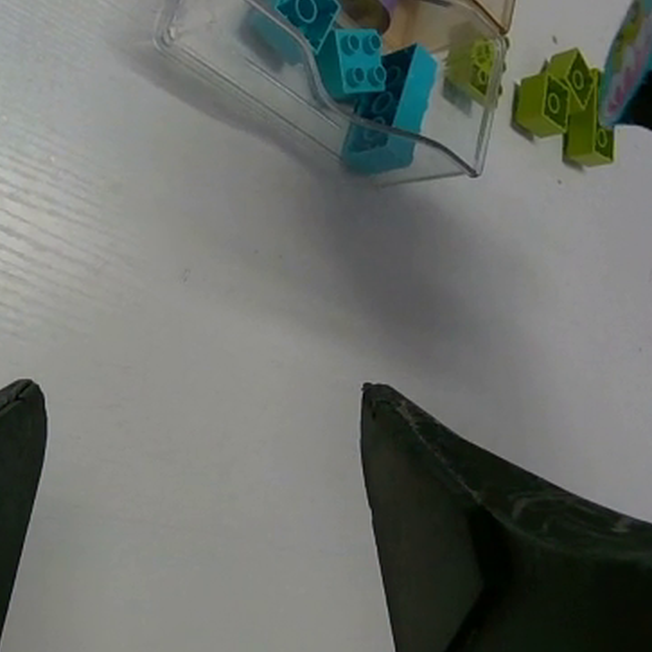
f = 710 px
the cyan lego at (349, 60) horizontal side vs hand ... right
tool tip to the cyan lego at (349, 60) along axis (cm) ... 24.3
